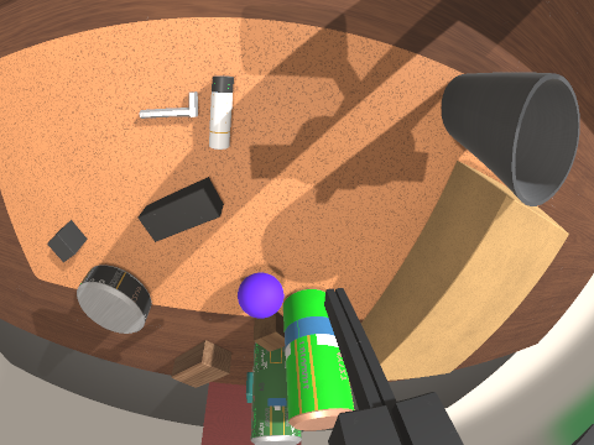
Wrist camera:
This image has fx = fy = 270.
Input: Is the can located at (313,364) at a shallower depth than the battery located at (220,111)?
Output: no
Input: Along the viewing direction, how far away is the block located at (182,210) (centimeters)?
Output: 18.5 centimeters
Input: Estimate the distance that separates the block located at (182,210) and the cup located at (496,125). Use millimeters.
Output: 216 millimeters
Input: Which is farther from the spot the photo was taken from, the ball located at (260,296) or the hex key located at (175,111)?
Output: the ball
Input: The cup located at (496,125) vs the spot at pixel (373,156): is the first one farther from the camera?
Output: no
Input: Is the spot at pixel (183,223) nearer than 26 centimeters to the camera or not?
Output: yes
